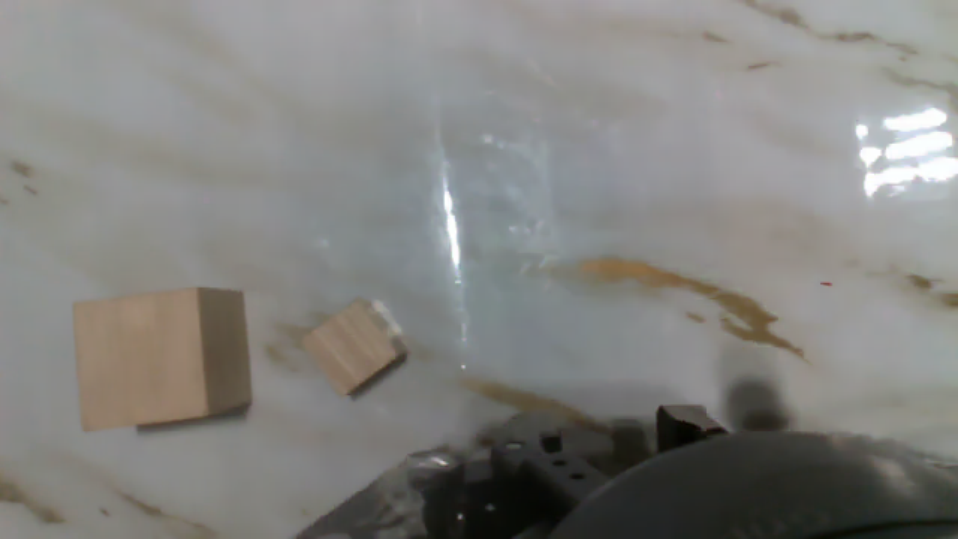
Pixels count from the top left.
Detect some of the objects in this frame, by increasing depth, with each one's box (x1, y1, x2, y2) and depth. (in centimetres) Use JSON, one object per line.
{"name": "wooden cube", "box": [73, 289, 251, 431], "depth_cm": 26.0}
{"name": "wooden cube", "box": [302, 299, 407, 395], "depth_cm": 27.9}

